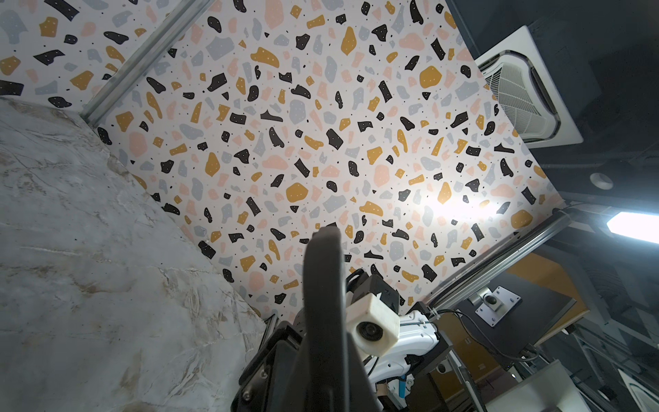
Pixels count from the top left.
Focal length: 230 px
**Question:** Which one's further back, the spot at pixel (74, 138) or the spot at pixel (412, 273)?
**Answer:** the spot at pixel (412, 273)

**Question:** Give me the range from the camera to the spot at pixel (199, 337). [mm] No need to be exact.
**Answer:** about 480mm

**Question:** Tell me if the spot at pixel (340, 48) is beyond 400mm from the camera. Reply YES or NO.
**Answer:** YES

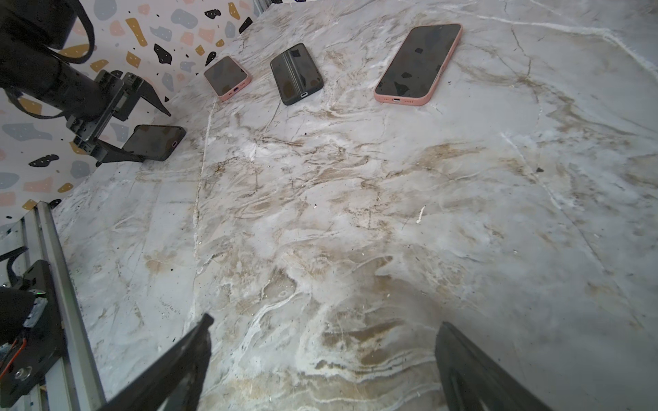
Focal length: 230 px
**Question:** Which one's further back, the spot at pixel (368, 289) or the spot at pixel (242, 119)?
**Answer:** the spot at pixel (242, 119)

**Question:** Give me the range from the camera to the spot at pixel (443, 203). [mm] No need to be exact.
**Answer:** about 217mm

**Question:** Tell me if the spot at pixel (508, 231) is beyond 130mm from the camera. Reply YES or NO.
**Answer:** YES

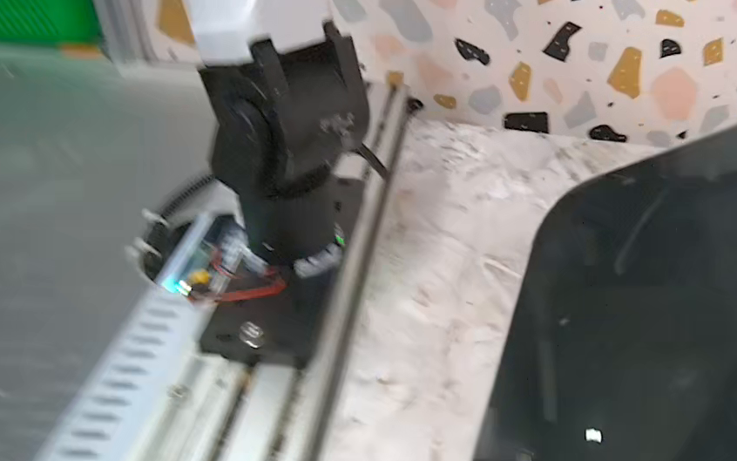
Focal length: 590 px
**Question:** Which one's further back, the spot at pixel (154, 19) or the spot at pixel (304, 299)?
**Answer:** the spot at pixel (154, 19)

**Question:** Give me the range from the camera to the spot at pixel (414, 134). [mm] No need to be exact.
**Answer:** about 625mm

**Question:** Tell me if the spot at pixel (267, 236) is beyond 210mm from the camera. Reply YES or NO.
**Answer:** YES

